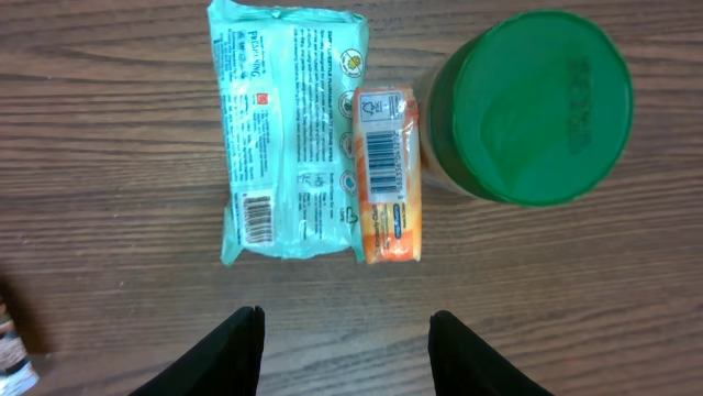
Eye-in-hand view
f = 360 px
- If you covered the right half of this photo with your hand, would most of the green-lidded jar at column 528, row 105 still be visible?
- No
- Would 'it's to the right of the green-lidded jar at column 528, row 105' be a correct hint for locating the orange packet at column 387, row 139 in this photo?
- No
